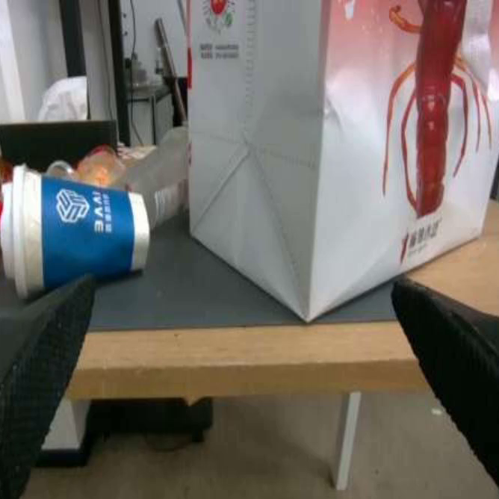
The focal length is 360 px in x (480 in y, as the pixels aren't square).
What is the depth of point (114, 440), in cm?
117.5
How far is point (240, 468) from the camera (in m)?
1.087
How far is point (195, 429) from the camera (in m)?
1.140
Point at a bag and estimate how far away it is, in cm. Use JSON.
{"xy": [314, 150], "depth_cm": 23.3}
